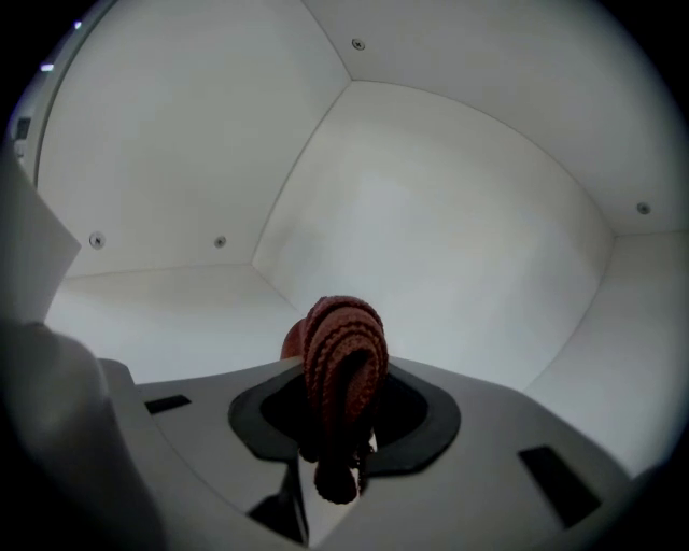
What's the distance from my viewpoint to the spot at [417, 171], in mm?
135mm
What's the distance from my viewpoint to the back wall at [431, 216], in mm?
135mm
What's the distance from my viewpoint to the spot at [362, 154], in mm?
152mm
What's the distance from my viewpoint to the spot at [357, 287], in mm?
167mm
What's the distance from my viewpoint to the spot at [281, 267], in mm?
200mm
What's the distance from my viewpoint to the spot at [421, 226], in mm?
140mm
Guess how far the spot at [440, 334] is from the lens. (Unit: mm)
140mm
